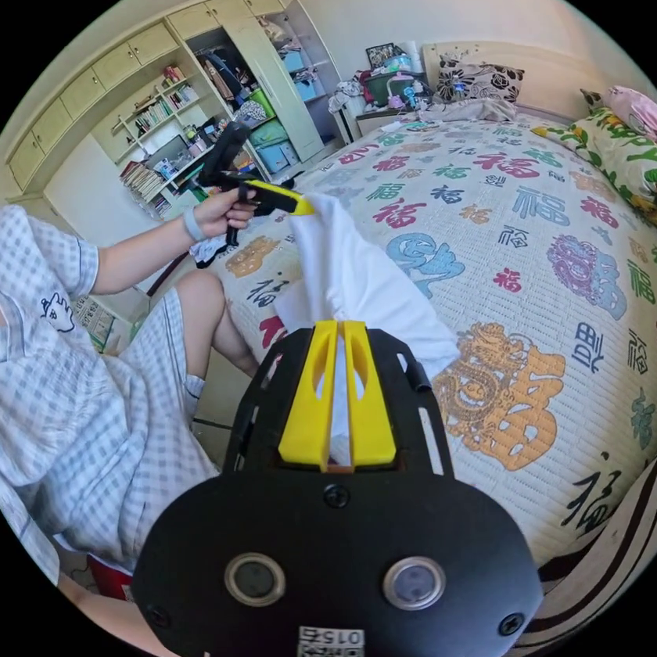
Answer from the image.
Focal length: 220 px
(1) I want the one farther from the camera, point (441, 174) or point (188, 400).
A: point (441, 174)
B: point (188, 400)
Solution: A: point (441, 174)
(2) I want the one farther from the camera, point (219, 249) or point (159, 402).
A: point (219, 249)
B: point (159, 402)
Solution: A: point (219, 249)
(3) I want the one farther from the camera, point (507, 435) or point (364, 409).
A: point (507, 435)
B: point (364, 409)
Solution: A: point (507, 435)
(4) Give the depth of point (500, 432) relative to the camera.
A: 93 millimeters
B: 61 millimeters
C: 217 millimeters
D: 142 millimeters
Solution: C: 217 millimeters
